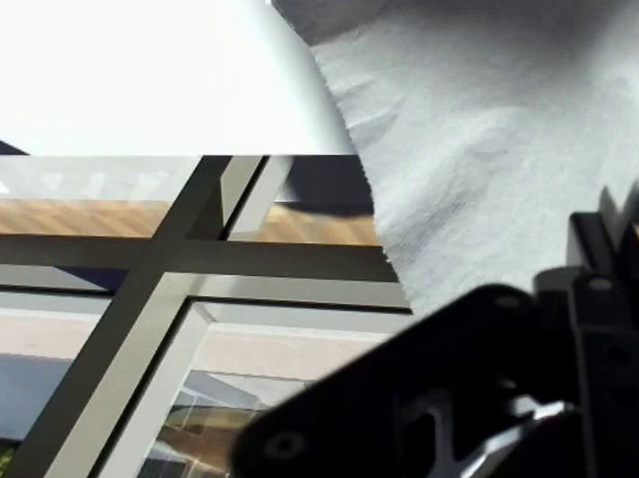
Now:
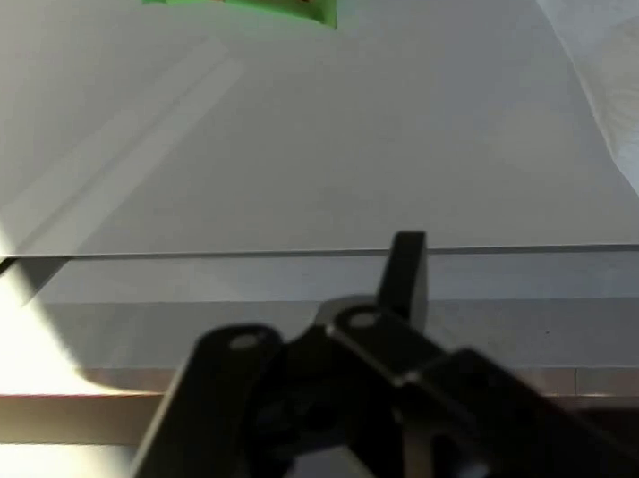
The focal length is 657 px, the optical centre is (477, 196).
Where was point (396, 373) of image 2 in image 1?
on the gripper
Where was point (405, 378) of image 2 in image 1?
on the gripper
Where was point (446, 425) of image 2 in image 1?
on the gripper
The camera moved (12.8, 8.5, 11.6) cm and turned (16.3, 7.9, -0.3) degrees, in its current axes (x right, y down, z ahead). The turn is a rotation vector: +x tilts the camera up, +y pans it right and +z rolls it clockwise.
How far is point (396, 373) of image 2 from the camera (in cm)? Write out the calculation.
Match in image 1: it moves with the camera, so can't triangulate
Depth ≈ 9.8 cm
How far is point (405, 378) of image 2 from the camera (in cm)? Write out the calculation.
Match in image 1: it moves with the camera, so can't triangulate
Depth ≈ 9.4 cm
